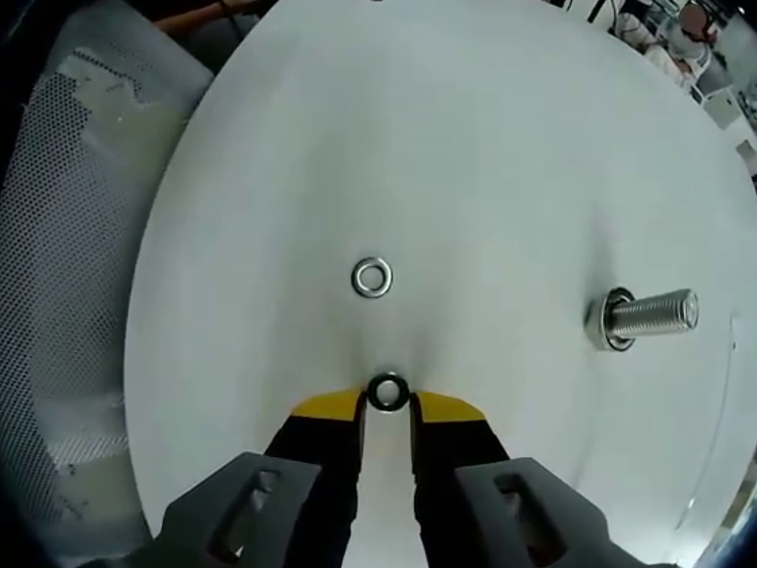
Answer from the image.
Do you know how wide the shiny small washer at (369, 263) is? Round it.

2 centimetres.

